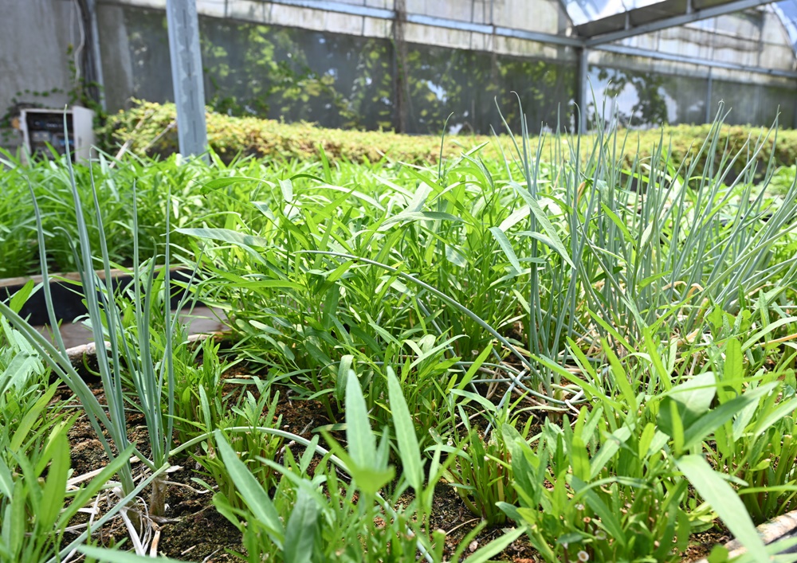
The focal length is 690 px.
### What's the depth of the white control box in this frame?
459 centimetres.

